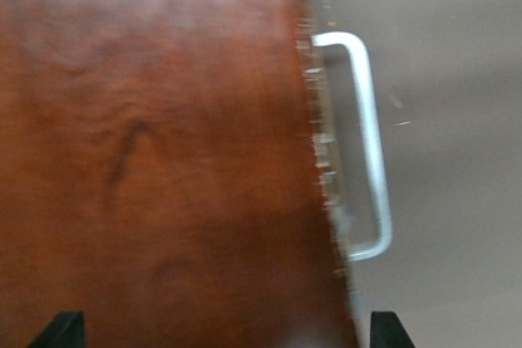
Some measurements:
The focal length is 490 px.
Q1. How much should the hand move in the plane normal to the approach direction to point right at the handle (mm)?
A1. right 95, up 115

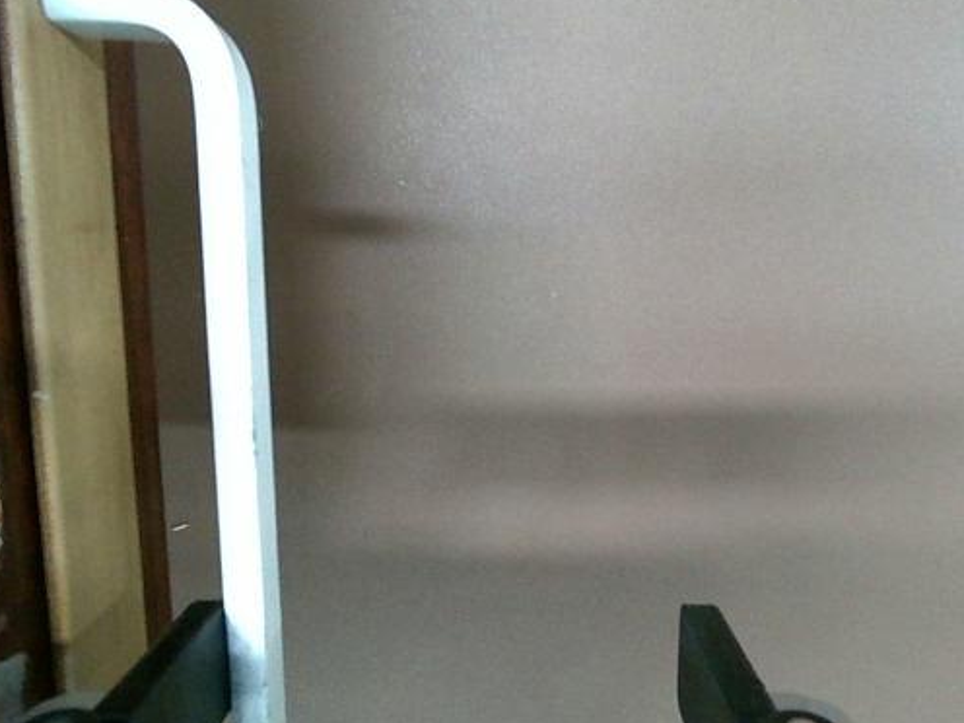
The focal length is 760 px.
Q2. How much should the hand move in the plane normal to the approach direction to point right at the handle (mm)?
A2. left 62, up 122

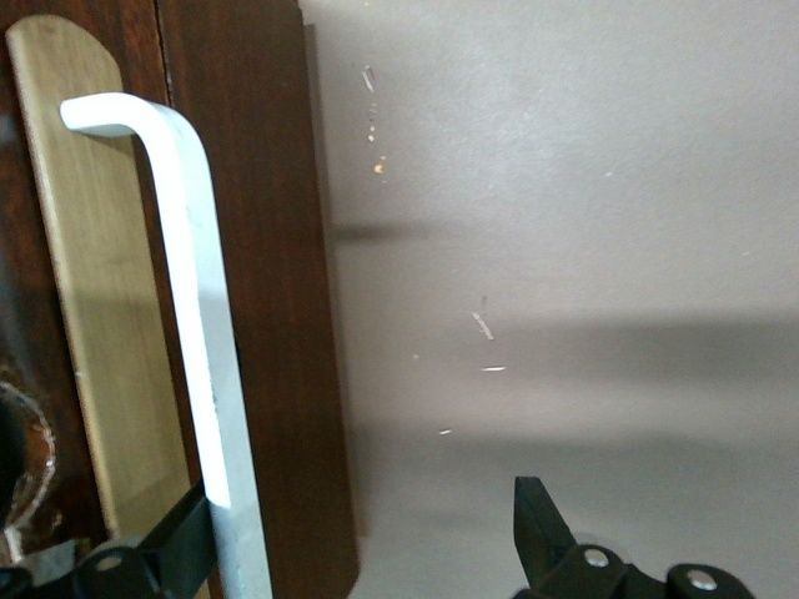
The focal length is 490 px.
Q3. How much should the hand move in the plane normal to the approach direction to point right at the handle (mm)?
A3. left 65, up 114

